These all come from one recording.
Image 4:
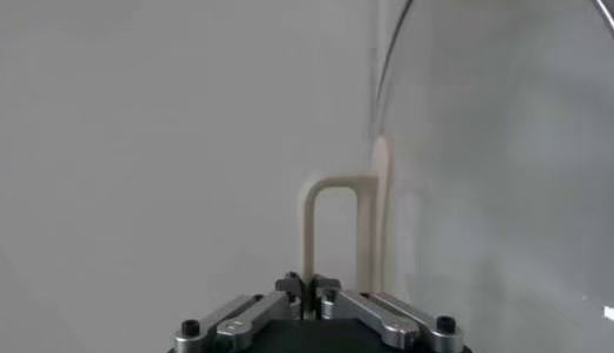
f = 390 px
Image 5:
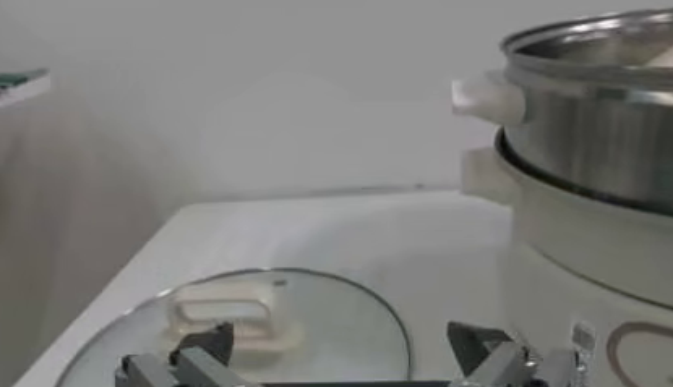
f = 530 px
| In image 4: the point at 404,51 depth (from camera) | 40.7 centimetres |
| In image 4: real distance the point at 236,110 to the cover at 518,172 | 39.4 centimetres |
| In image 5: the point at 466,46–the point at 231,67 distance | 29.6 centimetres |
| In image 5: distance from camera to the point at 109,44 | 69.8 centimetres |
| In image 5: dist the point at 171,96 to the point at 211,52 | 8.5 centimetres |
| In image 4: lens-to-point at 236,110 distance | 53.5 centimetres |
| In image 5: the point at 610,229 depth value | 29.5 centimetres |
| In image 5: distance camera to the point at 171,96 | 71.5 centimetres |
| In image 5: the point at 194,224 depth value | 68.9 centimetres |
